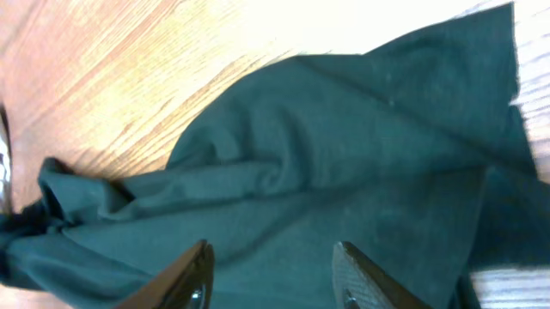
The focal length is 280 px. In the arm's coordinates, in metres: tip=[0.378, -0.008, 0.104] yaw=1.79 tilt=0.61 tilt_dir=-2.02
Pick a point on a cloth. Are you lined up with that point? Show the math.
Cloth: at (359, 149)
Where the gripper would land if it went straight down: (345, 200)
Error right in the picture ~ 0.006 m
Error up in the picture ~ 0.031 m
Picture right, in the arm's axes = (cos(yaw), sin(yaw)) = (cos(1.79), sin(1.79)) = (-0.217, 0.976)
Picture up, in the arm's axes = (-sin(yaw), cos(yaw)) = (-0.976, -0.217)
Move = error right * picture right + error up * picture up = 0.006 * (-0.217, 0.976) + 0.031 * (-0.976, -0.217) = (-0.032, -0.001) m
New position = tip + move = (0.378, -0.008) + (-0.032, -0.001) = (0.346, -0.009) m
Length of the move = sqrt((-0.032)**2 + (-0.001)**2) = 0.032 m
Lined up (within 0.02 m)? 0.032 >= 0.02, so no
